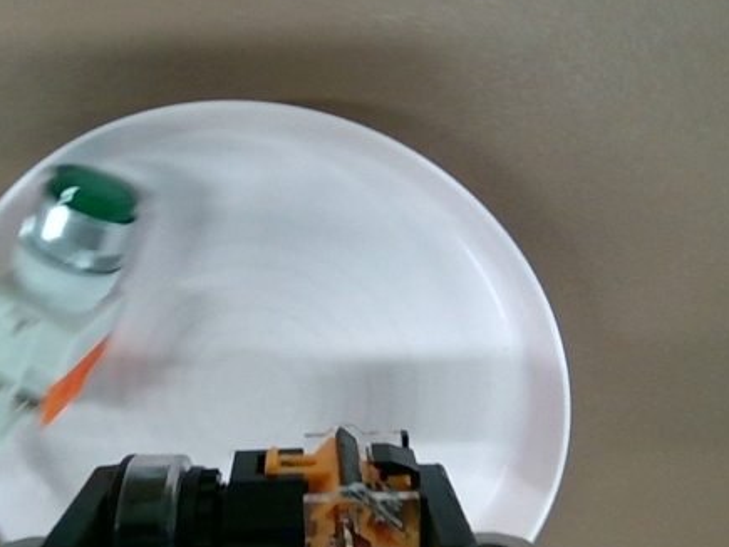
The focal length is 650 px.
How much distance separates the camera from the orange switch at <339, 546>? Give it in cm. -> About 13.2 centimetres.
I want to know how far the surface at <449, 539> is from the orange switch at <339, 546>. Give it in cm. -> About 2.4 centimetres.
How far off is the surface at <449, 539> from whoever took this picture? Give it in cm. -> About 12.3 centimetres.
